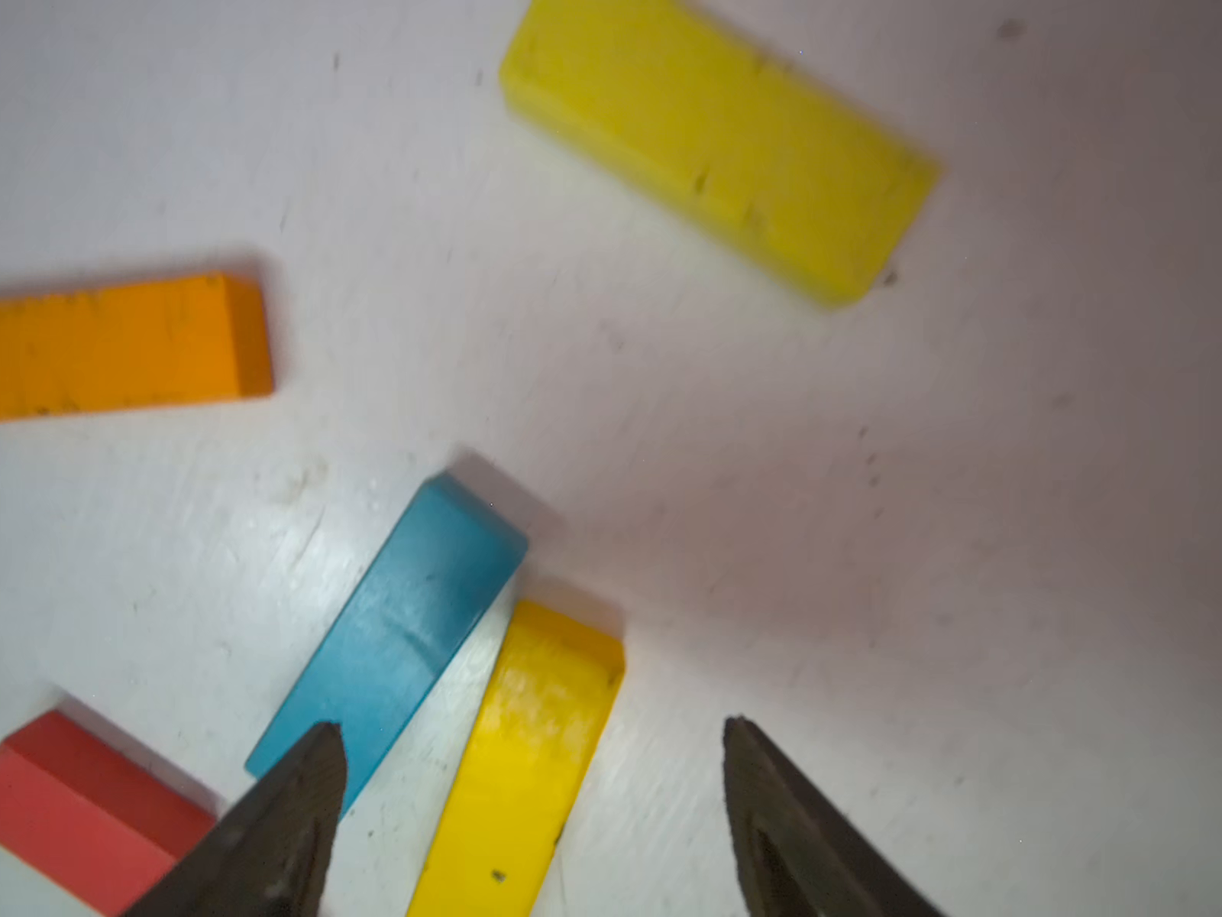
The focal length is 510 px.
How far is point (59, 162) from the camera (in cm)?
13.3
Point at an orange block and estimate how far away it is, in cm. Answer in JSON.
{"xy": [168, 341], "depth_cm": 12.1}
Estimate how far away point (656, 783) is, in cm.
14.2
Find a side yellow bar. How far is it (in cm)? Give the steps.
Position in the image: (560, 666)
Endpoints: (462, 756), (575, 796)
Apparent span = sqrt((575 - 462)^2 + (796 - 756)^2) = 120 px
Real span: about 2.9 cm
Depth = focal length * real span / apparent span = 510 * 2.9 / 120 = 12.3 cm
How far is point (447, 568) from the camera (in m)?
0.12
